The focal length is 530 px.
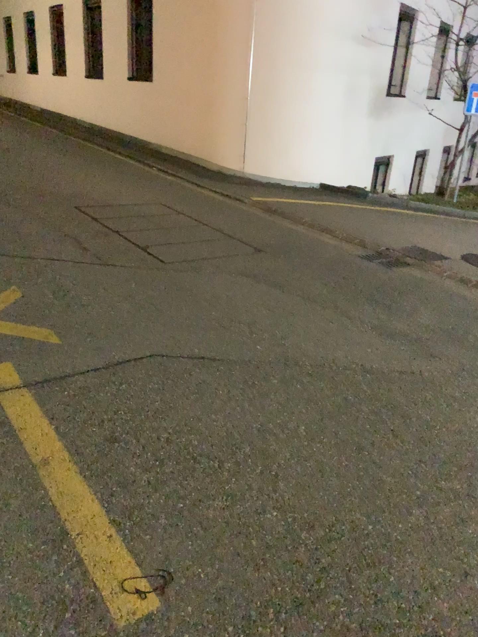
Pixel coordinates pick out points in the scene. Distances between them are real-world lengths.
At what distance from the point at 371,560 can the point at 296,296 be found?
265 centimetres

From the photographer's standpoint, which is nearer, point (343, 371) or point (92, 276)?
point (343, 371)

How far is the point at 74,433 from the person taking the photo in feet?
8.02

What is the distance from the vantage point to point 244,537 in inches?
78.1

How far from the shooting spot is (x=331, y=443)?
2582 millimetres

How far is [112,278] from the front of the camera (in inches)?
169

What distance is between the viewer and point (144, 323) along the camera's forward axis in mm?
3607

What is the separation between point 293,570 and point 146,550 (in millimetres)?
529

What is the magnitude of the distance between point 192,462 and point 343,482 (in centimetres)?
67

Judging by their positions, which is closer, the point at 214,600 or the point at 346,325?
the point at 214,600

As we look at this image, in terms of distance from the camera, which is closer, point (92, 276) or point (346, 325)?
point (346, 325)

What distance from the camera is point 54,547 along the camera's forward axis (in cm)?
186

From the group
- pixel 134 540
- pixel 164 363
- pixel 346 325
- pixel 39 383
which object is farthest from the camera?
pixel 346 325

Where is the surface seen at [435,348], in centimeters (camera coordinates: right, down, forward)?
(139, 26, 371)

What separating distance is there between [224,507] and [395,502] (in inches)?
28.9

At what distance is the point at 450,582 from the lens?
1.89 metres

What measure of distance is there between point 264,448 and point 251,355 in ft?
3.00

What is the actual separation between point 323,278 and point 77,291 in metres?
2.20

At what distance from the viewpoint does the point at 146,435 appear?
98.1 inches

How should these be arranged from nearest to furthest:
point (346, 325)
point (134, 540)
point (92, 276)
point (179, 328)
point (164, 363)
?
point (134, 540), point (164, 363), point (179, 328), point (346, 325), point (92, 276)

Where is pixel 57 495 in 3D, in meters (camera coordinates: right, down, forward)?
(-0.71, 0.73, 2.08)

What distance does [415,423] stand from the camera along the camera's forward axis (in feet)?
9.26

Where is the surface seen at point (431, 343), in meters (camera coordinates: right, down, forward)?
(1.38, 0.23, 3.78)
